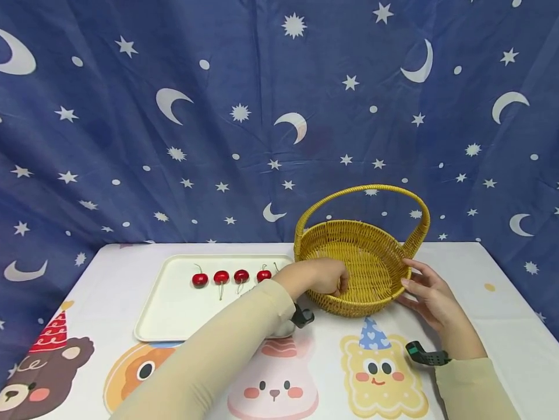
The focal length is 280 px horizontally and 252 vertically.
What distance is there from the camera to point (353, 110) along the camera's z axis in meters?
0.498

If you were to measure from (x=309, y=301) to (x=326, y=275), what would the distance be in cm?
13.4

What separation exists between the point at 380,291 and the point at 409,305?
6.8 centimetres

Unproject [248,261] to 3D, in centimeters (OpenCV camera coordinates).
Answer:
(-7.1, 13.2, 65.7)

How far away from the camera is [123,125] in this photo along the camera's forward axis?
51.1cm

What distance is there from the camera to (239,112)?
48.3 cm

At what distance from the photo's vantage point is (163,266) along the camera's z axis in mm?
646

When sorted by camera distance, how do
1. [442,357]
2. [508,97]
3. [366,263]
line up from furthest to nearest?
[366,263]
[508,97]
[442,357]

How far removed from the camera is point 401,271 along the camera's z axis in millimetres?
617

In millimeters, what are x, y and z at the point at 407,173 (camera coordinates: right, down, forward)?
(283, -90, 590)

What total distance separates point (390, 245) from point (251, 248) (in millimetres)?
342

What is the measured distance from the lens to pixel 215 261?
654 mm

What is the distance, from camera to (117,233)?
70.0 cm

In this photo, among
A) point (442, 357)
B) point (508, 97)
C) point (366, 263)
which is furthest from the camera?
point (366, 263)

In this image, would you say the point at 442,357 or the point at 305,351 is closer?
the point at 442,357

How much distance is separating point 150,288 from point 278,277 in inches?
12.11

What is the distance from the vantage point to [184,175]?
0.588 metres

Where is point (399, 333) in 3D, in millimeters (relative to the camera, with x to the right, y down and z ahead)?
(242, 276, 538)

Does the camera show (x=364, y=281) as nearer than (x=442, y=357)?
No

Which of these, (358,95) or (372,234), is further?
(372,234)

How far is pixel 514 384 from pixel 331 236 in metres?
0.458

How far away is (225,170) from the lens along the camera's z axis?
0.573 meters

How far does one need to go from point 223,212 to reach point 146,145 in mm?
217
